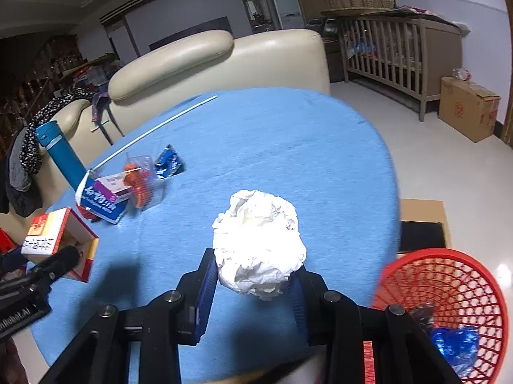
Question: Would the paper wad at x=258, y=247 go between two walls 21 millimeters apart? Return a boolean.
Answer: False

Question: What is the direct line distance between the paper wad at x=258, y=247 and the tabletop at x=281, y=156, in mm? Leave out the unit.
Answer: 265

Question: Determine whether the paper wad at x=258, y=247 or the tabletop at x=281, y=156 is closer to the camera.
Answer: paper wad

